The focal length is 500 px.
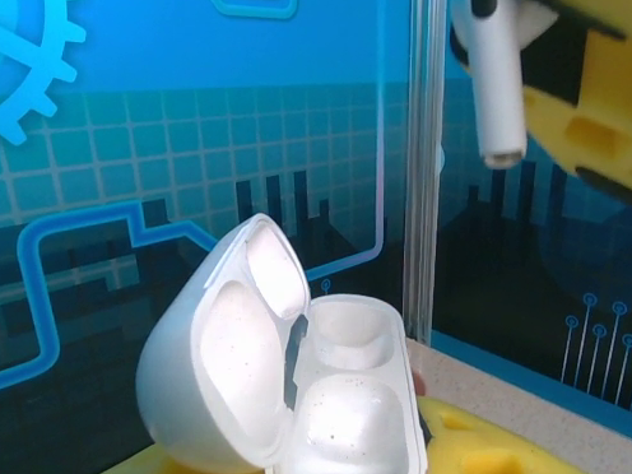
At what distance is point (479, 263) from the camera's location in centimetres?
75.2

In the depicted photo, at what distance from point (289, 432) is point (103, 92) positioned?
48.7 centimetres

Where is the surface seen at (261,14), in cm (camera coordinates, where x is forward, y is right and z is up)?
(57.0, -6.1, 25.2)

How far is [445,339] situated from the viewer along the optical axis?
82.7 centimetres

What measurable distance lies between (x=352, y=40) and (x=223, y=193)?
0.271 m

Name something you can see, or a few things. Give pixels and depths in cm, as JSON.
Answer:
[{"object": "small white rounded charging case", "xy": [338, 444], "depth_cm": 6.7}]

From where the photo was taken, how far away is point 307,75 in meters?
0.626

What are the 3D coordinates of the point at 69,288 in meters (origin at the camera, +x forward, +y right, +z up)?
(0.495, -0.242, -0.051)

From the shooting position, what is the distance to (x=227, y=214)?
59.3 cm

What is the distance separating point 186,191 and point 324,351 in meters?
0.494

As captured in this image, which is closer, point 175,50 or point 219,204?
point 175,50

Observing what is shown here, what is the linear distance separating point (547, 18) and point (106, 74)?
489mm

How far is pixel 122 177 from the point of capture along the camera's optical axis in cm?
50.8

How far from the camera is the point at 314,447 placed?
0.218 feet

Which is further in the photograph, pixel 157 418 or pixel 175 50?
pixel 175 50

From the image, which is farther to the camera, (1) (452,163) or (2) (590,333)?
(1) (452,163)

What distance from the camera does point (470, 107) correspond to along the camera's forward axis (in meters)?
0.706

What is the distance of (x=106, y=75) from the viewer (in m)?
0.479
